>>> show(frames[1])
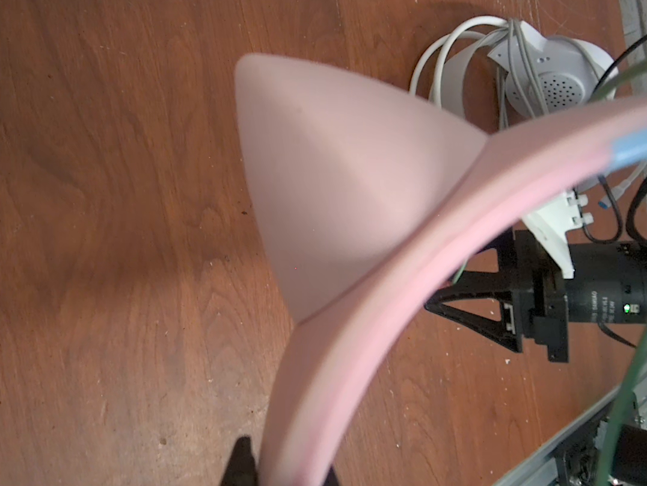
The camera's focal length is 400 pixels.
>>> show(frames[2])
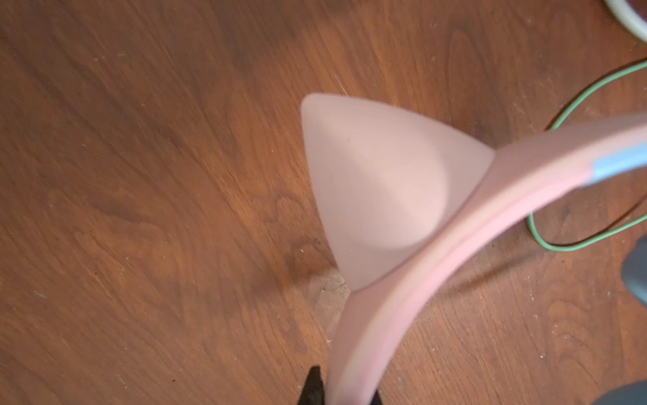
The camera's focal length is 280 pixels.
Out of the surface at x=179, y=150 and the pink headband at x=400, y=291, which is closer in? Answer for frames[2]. The pink headband at x=400, y=291.
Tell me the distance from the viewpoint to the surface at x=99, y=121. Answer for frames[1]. About 238 mm.
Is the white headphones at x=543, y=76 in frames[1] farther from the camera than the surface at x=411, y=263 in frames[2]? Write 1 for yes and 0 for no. 1
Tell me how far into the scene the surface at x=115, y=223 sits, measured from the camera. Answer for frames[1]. About 243 mm.
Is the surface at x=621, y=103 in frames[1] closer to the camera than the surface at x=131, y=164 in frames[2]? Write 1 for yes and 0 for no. 1
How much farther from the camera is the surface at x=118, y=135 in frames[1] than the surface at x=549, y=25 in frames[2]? 80 mm.
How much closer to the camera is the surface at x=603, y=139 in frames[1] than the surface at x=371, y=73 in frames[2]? 101 mm.
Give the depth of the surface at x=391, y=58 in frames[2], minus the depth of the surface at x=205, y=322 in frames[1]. -112 mm.
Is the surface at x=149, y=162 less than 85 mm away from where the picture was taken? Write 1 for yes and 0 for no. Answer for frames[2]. 0
